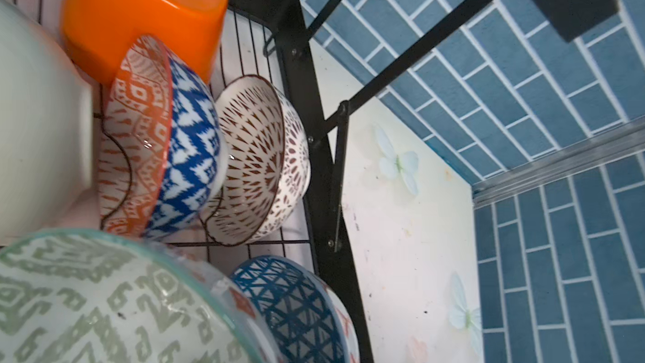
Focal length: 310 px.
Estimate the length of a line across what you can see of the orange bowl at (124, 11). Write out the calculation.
True size ≈ 10.2 cm
Edge pixels: (62, 11), (225, 11)
Size in the image = 225 − 62 = 163 px
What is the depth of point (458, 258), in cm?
49.4
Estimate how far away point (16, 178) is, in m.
0.12
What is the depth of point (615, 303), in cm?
41.3
